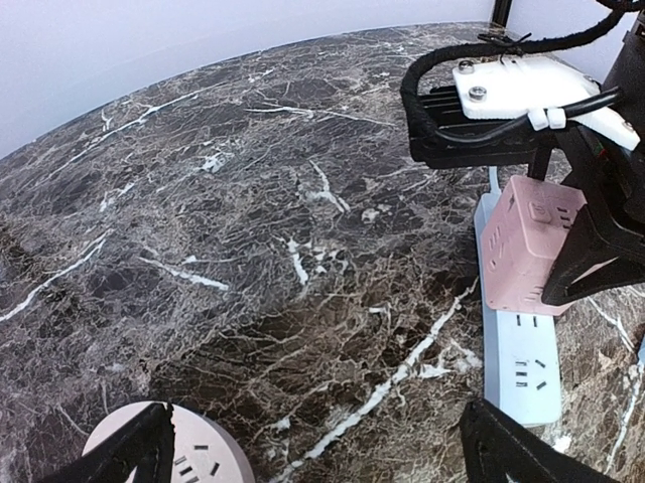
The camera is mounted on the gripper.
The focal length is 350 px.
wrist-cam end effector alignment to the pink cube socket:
right by 104 mm, up by 29 mm
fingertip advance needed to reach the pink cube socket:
79 mm
